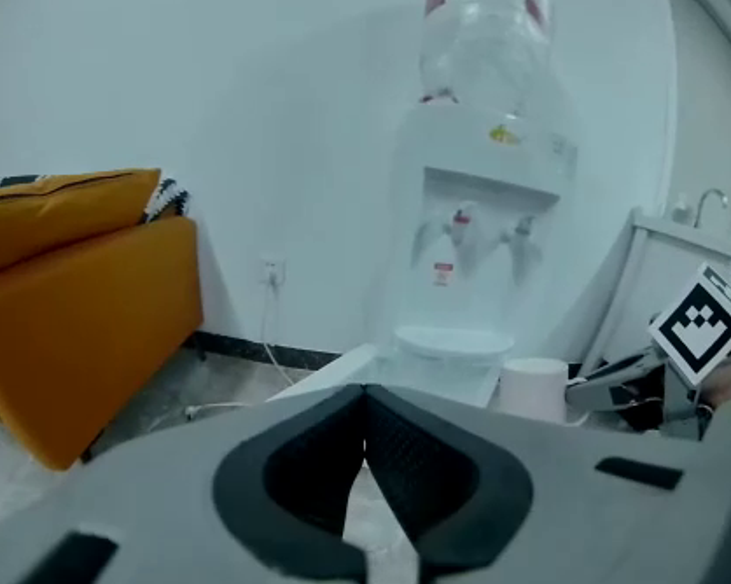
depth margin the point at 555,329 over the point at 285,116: 0.32 m
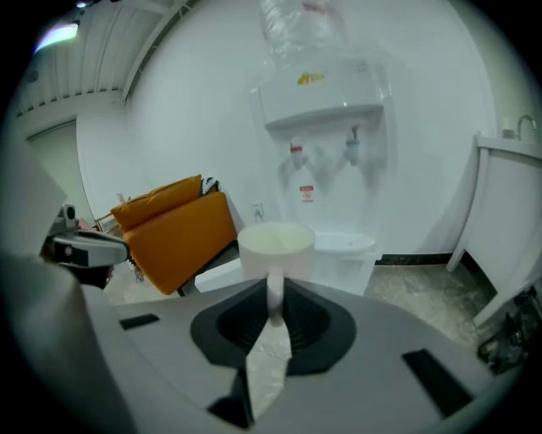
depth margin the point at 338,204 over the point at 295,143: 0.06 m
